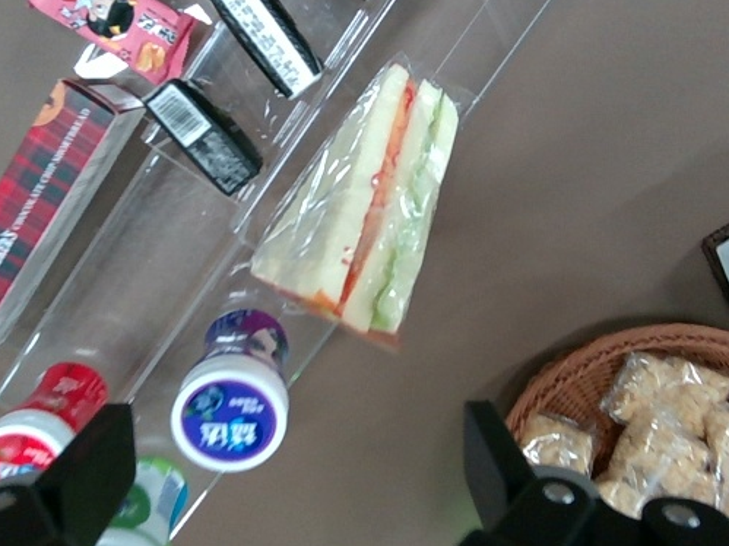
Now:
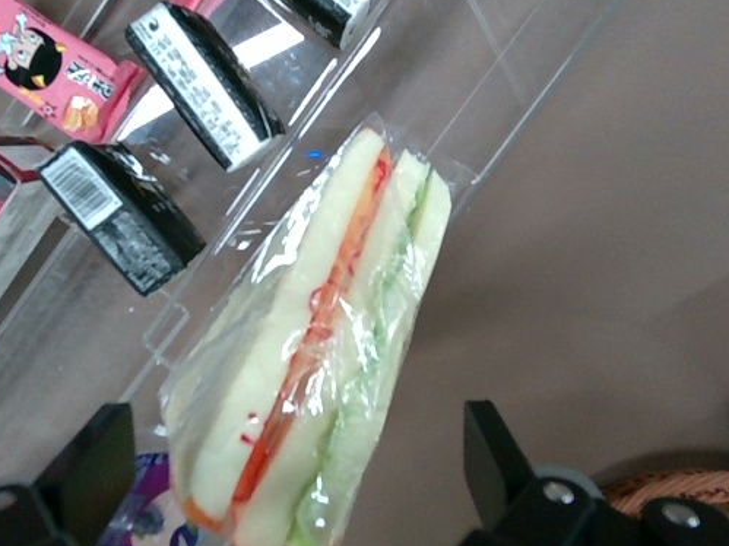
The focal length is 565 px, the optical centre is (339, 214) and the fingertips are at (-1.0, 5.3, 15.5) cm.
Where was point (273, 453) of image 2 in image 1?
[359, 271]
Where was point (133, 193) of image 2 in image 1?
[217, 118]
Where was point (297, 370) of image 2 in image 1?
[369, 223]
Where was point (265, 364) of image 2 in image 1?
[351, 219]
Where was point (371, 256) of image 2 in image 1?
[407, 153]
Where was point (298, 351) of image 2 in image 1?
[368, 212]
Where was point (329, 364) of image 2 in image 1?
[388, 220]
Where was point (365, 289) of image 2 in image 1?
[406, 175]
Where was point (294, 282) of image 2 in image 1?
[360, 170]
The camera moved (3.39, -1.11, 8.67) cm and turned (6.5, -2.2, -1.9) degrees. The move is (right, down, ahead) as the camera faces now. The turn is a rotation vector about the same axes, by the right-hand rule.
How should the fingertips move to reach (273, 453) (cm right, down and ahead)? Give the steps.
Same point in image 1: (359, 271)
Lens distortion: small
Corrected for the turn = (359, 271) rotated by (-6.5, 2.2, 1.9) degrees = (378, 338)
Shift in y = 338 − 453 = -115 px
Pixels from centre = 338 − 214 = 124 px
Depth = (focal length × move down − pixels from centre × move ahead) ÷ shift = (565 × (-1.11) − 124 × 8.67) ÷ (-115) = (-627.15 − 1075.08) ÷ (-115) = -1702.23 ÷ (-115) = 14.8 cm
Right of the camera = (x − centre x) × depth ÷ focal length = (273 − 339) × 14.8 ÷ 565 = -1.7 cm
Down from the camera = (y − centre y) × depth ÷ focal length = (453 − 214) × 14.8 ÷ 565 = 6.3 cm
Offset = (right, down, depth) − fingertips = (-1.7, 6.3, 14.8) − (-1.0, 5.3, 15.5) = (-0.7, 1.0, -0.7) cm
Would the fingertips close on that exact spot? yes
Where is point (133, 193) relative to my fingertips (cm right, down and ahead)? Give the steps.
Same point in image 1: (217, 118)
Lens distortion: small
Corrected for the turn = (217, 118) rotated by (-6.5, 2.2, 1.9) degrees = (243, 180)
Shift in x = 243 − 133 = 110 px
Pixels from centre = 243 − 339 = -96 px
Depth = (focal length × move right − pixels from centre × move ahead) ÷ shift = (565 × 3.39 − (-96) × 8.67) ÷ 110 = (1915.35 − (-832.32)) ÷ 110 = 2747.67 ÷ 110 = 25.0 cm
Right of the camera = (x − centre x) × depth ÷ focal length = (133 − 339) × 25.0 ÷ 565 = -9.1 cm
Down from the camera = (y − centre y) × depth ÷ focal length = (193 − 214) × 25.0 ÷ 565 = -0.9 cm
Offset = (right, down, depth) − fingertips = (-9.1, -0.9, 25.0) − (-1.0, 5.3, 15.5) = (-8.1, -6.2, 9.5) cm
Would the fingertips close on that exact spot? no
